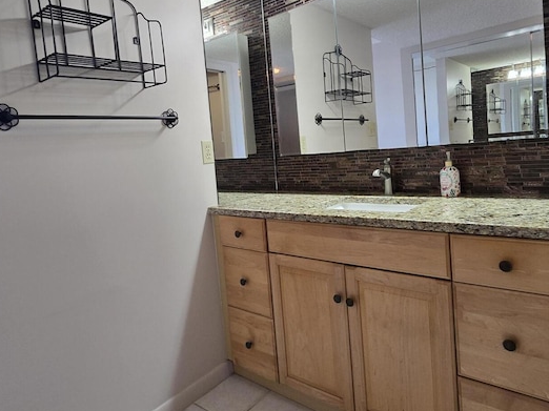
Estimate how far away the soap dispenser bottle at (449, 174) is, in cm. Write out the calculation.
Edge pixels: (447, 151), (450, 198)
Real span: about 20.8 cm
Span in the image = sqrt((450 - 447)^2 + (198 - 151)^2) = 47 px
Focal length: about 370 px
Depth = focal length * real span / span in the image = 370 * 20.8 / 47 = 163.7 cm
